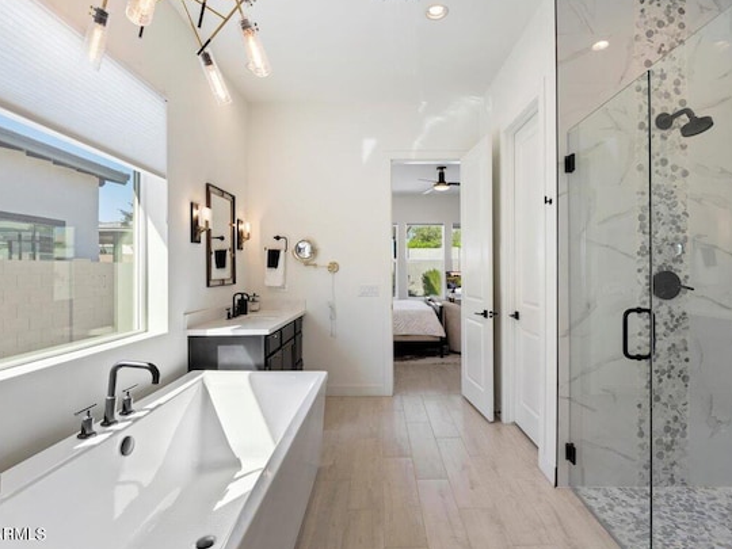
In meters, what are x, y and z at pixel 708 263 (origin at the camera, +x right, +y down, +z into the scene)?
(1.87, -0.06, 2.10)

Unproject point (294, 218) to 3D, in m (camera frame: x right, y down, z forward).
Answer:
(-0.72, -0.57, 4.11)

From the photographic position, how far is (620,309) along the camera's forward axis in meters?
2.21

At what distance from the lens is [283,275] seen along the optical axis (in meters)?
4.06

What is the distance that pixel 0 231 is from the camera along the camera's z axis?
156 centimetres

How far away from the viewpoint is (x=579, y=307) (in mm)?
2344

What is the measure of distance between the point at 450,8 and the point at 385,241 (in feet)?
6.80

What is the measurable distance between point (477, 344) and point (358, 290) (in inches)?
50.6

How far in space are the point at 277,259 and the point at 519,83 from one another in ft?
8.63

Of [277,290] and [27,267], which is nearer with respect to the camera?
[27,267]

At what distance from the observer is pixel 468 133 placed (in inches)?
157

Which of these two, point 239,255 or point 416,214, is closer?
point 239,255

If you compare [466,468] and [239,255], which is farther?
[239,255]

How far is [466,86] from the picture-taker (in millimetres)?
3649

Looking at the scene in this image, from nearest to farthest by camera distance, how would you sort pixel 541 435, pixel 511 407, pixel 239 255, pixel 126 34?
pixel 126 34 < pixel 541 435 < pixel 511 407 < pixel 239 255

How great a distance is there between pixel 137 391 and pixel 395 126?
3186mm

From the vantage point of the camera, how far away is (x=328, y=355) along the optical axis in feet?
13.4

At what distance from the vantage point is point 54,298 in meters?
1.84

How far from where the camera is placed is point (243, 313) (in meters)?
3.58

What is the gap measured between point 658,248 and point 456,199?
6539 mm

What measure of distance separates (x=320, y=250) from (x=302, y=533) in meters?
2.61

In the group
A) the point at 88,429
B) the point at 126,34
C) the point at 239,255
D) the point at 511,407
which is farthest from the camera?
the point at 239,255

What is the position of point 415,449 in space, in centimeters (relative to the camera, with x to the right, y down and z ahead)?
(36, 124, 284)
